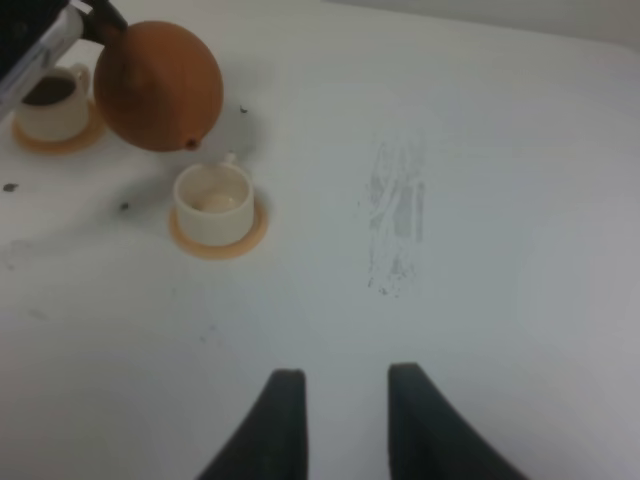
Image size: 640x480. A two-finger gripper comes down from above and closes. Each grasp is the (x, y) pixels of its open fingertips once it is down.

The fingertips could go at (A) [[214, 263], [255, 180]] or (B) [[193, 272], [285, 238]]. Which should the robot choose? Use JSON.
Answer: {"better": "A", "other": "slips"}

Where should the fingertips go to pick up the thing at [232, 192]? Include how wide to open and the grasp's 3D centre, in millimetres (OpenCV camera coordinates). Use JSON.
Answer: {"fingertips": [[161, 219], [266, 212]], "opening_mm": 78, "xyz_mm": [-81, -19, 460]}

